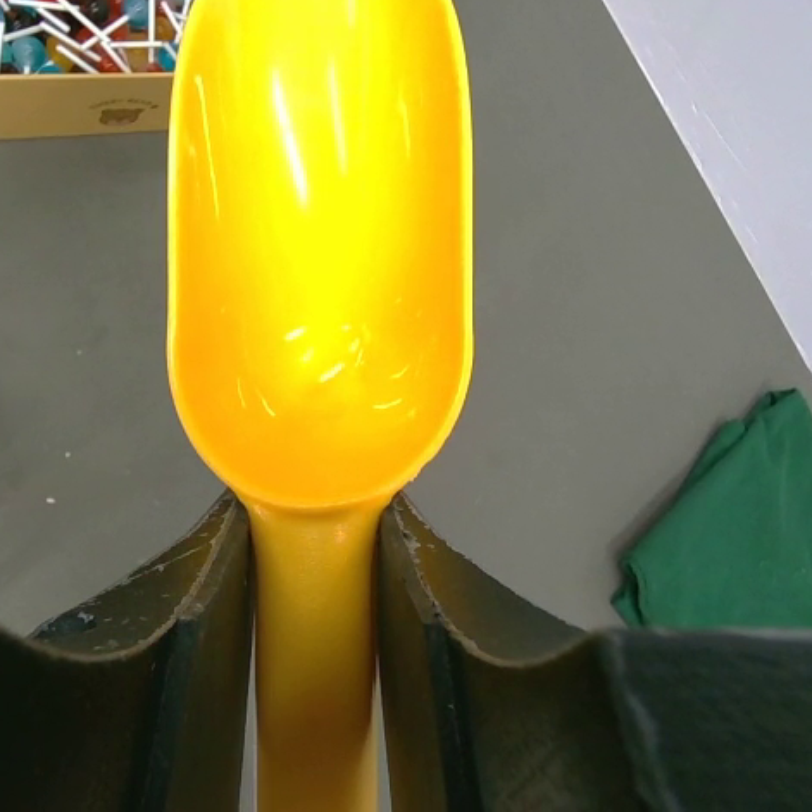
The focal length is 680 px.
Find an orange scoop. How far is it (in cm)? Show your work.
Location: (321, 126)
Edges: (174, 398), (462, 398)
Span in pixels = 462 − 174 = 288 px
True span ≈ 5.4 cm
Depth = focal length × true span ÷ span in pixels = 680 × 5.4 ÷ 288 = 12.8 cm
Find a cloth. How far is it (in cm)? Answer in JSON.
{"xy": [761, 543], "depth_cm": 45.2}
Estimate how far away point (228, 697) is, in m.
0.095
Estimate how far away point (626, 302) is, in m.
0.461
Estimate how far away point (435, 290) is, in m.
0.127
